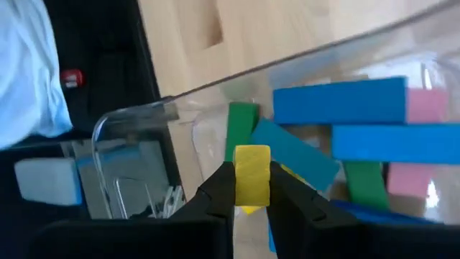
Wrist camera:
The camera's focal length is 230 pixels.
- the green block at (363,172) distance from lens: 17 centimetres
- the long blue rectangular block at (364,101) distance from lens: 16 centimetres
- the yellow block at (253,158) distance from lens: 10 centimetres
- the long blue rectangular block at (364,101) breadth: 3 centimetres
